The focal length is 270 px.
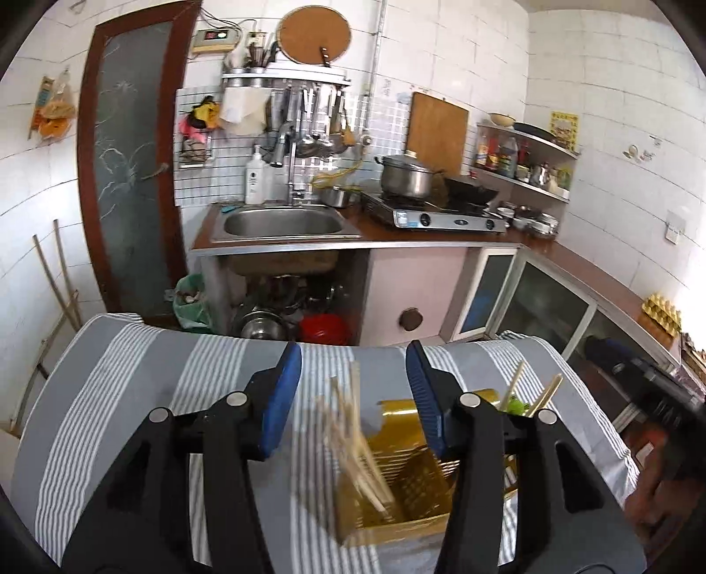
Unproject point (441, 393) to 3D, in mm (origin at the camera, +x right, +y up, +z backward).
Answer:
(30, -37, -83)

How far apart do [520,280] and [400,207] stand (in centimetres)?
83.4

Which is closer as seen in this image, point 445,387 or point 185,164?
point 445,387

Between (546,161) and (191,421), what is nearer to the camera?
(191,421)

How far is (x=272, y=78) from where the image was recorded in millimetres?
930

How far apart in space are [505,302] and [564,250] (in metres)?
0.595

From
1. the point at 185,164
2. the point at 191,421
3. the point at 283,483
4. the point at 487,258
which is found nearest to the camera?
the point at 191,421

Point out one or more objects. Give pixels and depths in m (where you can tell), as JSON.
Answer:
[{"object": "steel sink", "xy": [283, 223], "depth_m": 1.031}, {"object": "dark door", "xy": [128, 177], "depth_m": 0.943}, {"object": "red basin", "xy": [322, 327], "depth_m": 1.244}, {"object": "pot", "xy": [406, 177], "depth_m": 1.072}, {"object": "yellow slotted utensil holder", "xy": [406, 499], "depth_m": 0.218}, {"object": "grey striped cloth", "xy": [110, 398]}]

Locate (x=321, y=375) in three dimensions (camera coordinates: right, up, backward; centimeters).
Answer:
(-4.7, -14.0, -39.3)

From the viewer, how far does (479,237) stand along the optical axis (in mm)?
1182

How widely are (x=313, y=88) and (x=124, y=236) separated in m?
1.235

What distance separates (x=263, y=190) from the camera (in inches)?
46.93

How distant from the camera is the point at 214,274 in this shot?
2.753 feet

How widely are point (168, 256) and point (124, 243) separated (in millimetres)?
297

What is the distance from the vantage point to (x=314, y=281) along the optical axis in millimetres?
1427

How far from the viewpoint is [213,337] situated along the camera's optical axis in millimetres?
420

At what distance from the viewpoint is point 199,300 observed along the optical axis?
3.682ft

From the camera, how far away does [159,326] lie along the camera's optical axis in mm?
1372
